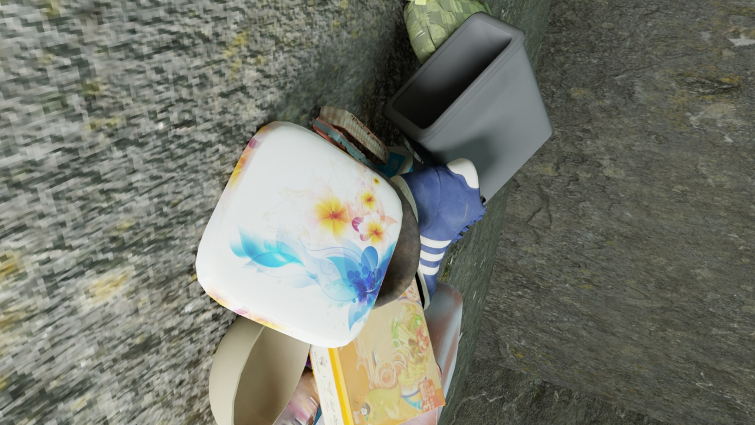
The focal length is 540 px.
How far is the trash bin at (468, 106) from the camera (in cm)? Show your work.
Edges: (523, 31), (415, 143)
True size parallel to the image plane: about 22.2 cm
Apparent size = sqrt((523 - 415)^2 + (143 - 31)^2) = 156 px
Depth = focal length * true size / apparent size = 540 * 22.2 / 156 = 76.8 cm
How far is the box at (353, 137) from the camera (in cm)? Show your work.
Edges: (318, 114), (389, 155)
True size parallel to the image plane: about 10.1 cm
Apparent size = sqrt((389 - 318)^2 + (155 - 114)^2) = 82 px
Depth = focal length * true size / apparent size = 540 * 10.1 / 82 = 66.5 cm
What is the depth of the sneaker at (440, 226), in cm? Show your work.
Edges: (394, 176), (426, 307)
True size parallel to the image plane: about 18.4 cm
Apparent size = sqrt((426 - 394)^2 + (307 - 176)^2) = 135 px
Depth = focal length * true size / apparent size = 540 * 18.4 / 135 = 73.6 cm
